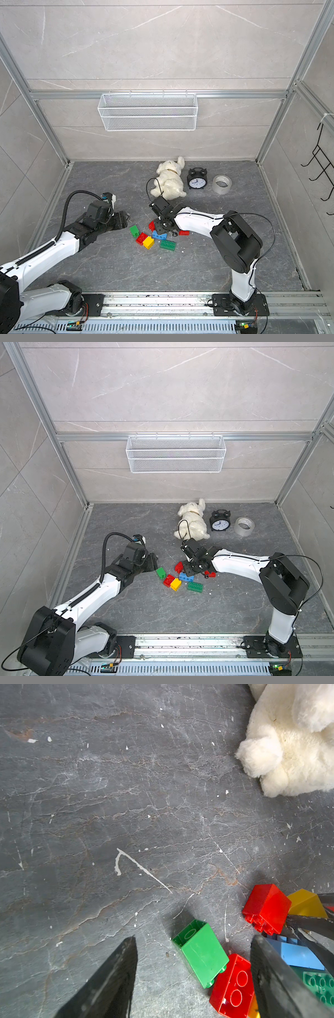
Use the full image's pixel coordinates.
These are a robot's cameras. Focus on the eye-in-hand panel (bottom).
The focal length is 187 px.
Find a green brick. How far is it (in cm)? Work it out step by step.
Location: (201, 953)
Endpoints: (187, 962), (219, 942)
Size in pixels = √((219 - 187)² + (962 - 942)²) = 38 px
True size ≈ 3.3 cm
Distance = focal length · true size / size in pixels = 187 · 3.3 / 38 = 16.2 cm
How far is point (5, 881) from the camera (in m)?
0.151
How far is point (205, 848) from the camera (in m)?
0.224
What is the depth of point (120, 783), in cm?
20.4
